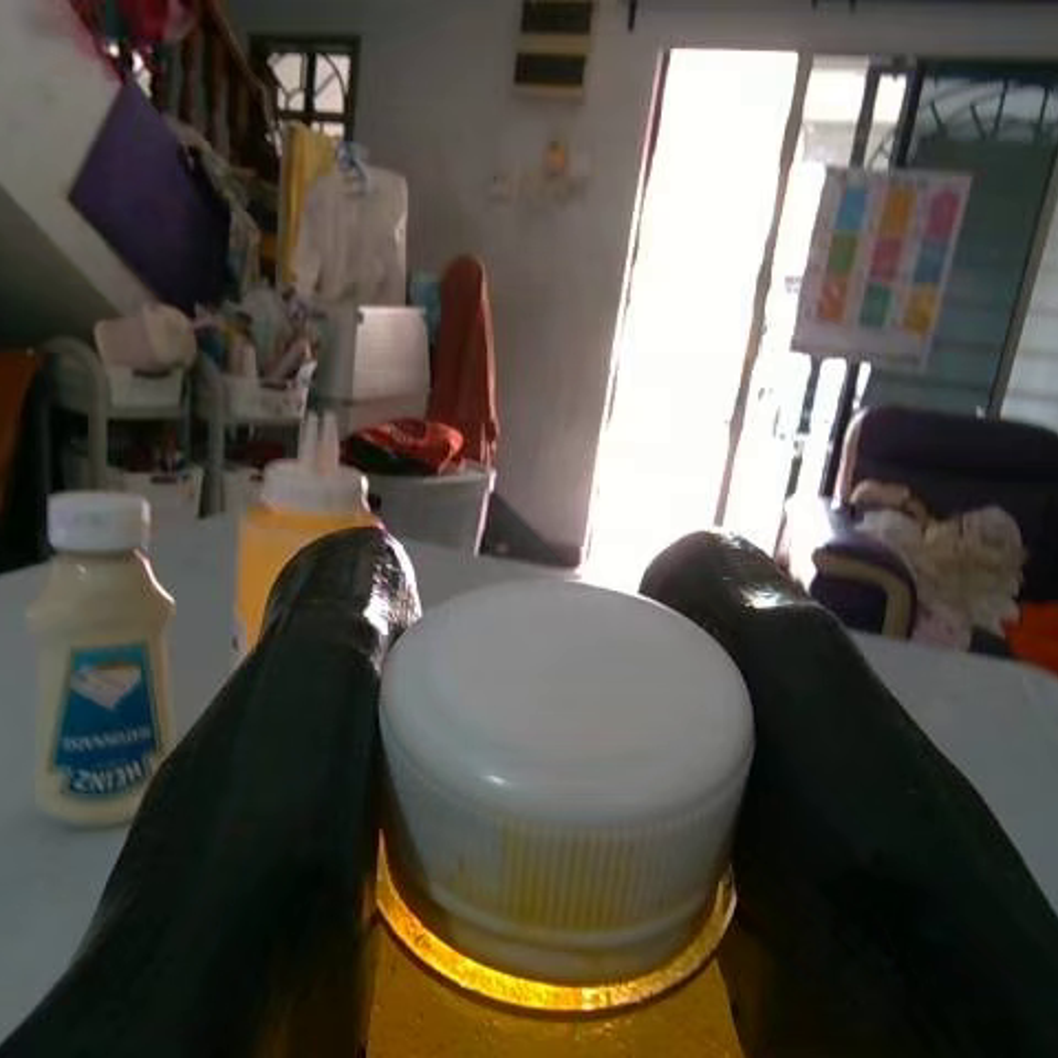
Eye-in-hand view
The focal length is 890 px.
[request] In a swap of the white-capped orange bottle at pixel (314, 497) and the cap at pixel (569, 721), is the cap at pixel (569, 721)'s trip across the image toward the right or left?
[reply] left
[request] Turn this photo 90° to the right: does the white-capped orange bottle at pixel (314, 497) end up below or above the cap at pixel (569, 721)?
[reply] above
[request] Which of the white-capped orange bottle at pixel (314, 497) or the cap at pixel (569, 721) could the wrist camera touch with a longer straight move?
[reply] the white-capped orange bottle
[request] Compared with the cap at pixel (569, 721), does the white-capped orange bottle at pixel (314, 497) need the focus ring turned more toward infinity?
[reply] yes
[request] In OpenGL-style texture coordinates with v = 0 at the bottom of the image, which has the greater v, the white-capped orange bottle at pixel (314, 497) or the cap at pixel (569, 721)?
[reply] the white-capped orange bottle
